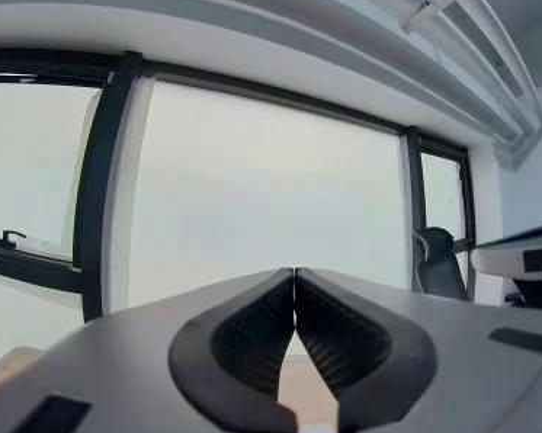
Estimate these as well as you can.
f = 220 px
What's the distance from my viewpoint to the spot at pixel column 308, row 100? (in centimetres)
roughly 97.0 cm
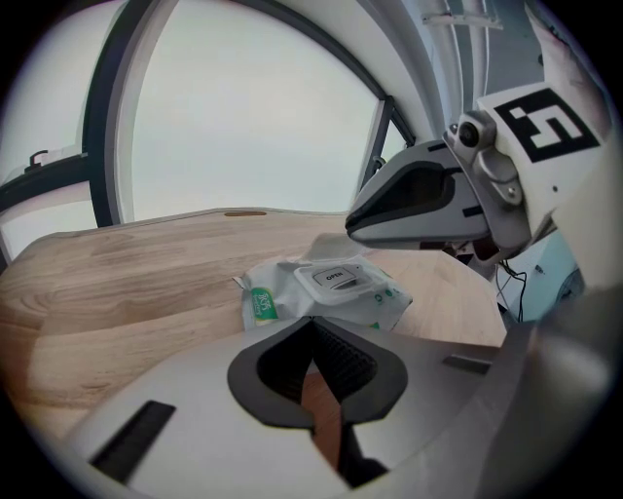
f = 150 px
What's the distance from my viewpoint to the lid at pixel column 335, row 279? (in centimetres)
roughly 14.4 cm
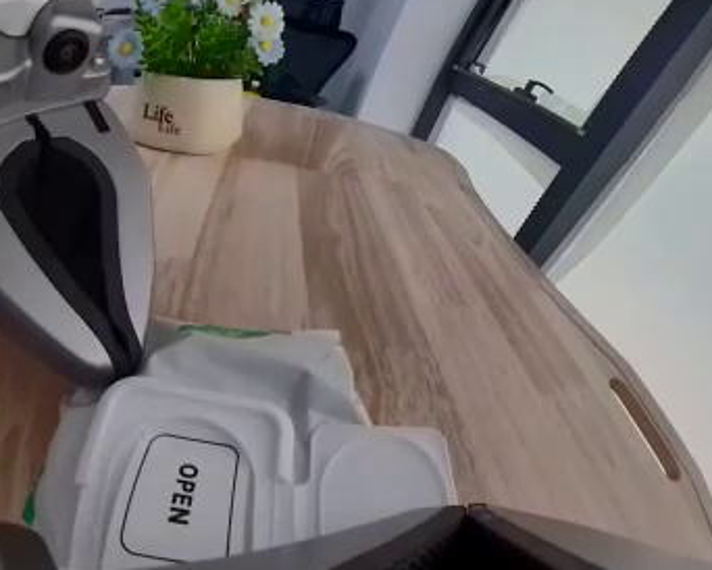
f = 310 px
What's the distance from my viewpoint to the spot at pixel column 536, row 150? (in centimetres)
roughly 75.8 cm
